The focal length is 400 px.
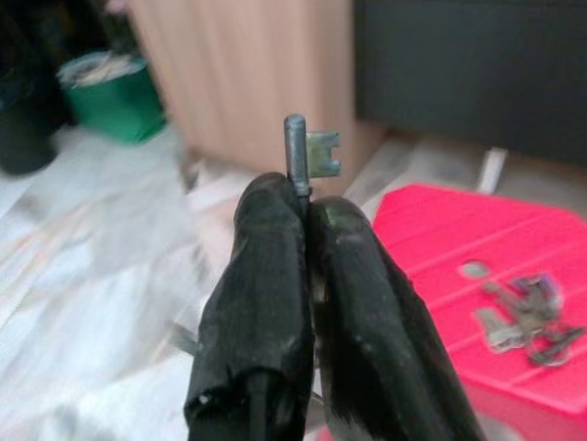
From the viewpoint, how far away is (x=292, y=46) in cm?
84.7

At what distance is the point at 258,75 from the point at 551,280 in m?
0.77

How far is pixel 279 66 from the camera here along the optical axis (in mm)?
897

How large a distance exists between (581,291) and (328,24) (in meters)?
0.70

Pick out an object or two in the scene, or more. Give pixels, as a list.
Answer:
- small grey metal key [309,154]

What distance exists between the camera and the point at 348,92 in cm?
101.2

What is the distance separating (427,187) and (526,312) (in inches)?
8.63

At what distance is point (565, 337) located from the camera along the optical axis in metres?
0.38

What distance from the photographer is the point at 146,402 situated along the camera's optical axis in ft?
2.78

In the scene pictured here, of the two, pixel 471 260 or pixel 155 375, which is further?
pixel 155 375

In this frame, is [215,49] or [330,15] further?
[215,49]

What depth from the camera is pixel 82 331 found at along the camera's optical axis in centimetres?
98.8

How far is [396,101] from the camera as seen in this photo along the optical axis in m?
0.98

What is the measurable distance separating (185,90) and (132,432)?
891mm

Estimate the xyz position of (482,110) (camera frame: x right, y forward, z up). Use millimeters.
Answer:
(429, 889, 250)

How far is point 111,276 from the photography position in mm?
1104

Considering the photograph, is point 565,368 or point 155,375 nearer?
point 565,368

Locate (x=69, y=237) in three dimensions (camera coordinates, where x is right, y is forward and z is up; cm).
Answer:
(-71.5, 123.8, -5.3)
